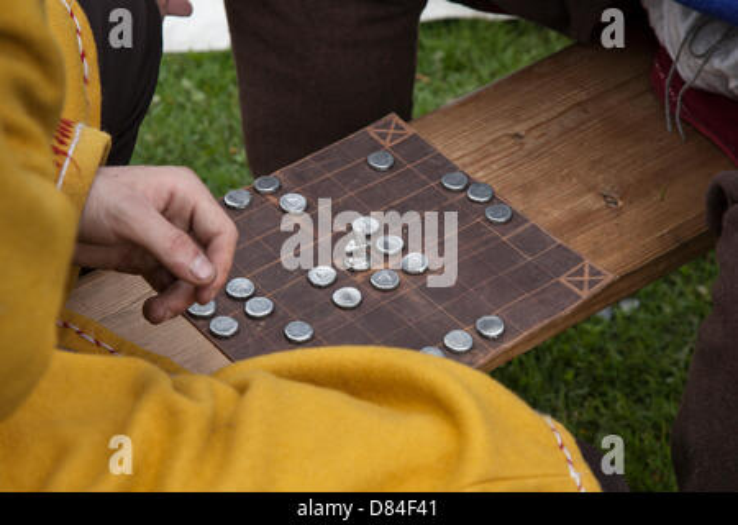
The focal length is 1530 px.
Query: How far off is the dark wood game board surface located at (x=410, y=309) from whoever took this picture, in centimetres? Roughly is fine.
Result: 122 centimetres
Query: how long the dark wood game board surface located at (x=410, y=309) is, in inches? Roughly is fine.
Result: 12 inches
